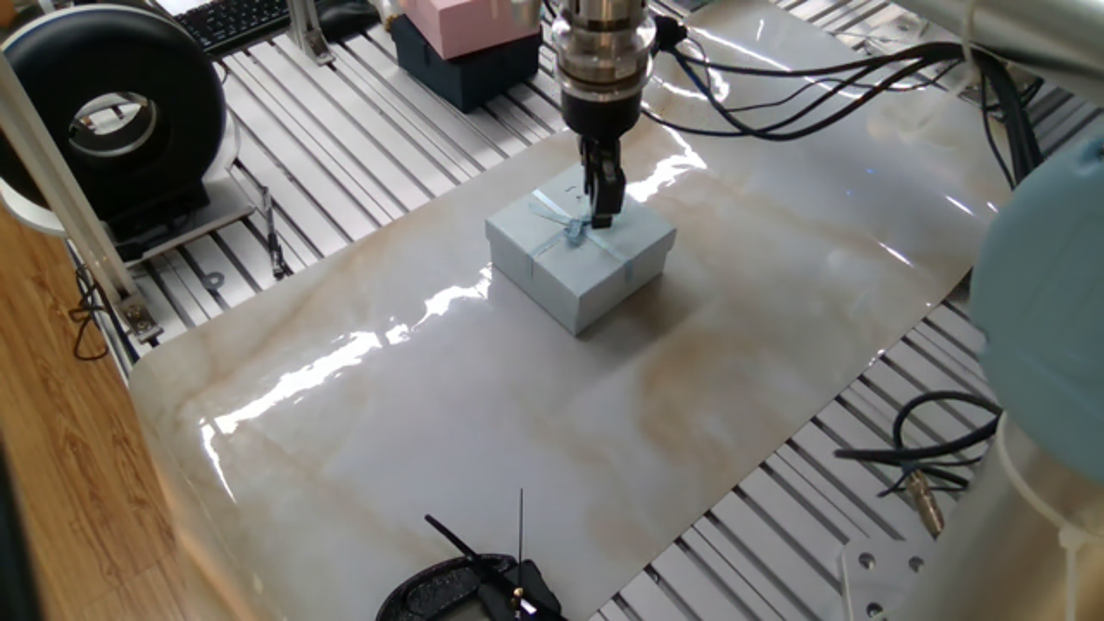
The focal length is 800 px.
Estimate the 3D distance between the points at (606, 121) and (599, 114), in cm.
1.0
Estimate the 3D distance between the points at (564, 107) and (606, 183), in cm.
8.0
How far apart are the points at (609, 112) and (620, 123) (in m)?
0.017
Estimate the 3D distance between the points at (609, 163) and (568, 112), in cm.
6.0
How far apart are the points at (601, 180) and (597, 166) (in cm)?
3.6
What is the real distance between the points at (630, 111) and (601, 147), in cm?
4.3
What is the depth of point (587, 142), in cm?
76.7
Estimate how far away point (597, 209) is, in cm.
77.7
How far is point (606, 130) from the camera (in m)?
0.731
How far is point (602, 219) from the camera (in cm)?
81.6
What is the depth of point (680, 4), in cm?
52.5
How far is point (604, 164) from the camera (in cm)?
74.4
